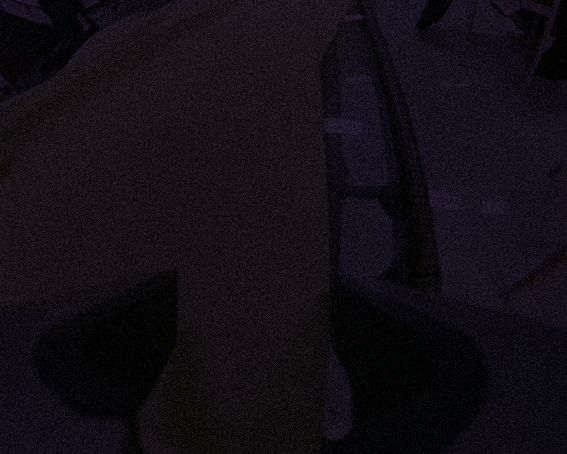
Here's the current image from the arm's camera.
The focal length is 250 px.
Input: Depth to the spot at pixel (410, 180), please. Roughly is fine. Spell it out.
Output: Thirteen centimetres
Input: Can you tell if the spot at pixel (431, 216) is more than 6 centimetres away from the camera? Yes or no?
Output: Yes
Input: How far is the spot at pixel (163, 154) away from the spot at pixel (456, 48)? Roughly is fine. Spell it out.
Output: One hundred fifty-six centimetres
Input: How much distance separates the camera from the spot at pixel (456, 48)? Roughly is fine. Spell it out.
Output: One hundred centimetres
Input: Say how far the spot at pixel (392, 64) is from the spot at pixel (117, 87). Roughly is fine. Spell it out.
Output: Thirty-three centimetres
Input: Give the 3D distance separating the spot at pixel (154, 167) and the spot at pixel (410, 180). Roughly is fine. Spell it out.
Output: Eighteen centimetres
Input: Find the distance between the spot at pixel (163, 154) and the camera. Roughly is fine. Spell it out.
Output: Eighteen centimetres
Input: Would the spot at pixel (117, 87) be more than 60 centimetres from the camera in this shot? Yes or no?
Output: No
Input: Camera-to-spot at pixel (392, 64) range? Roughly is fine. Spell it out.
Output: Seventeen centimetres
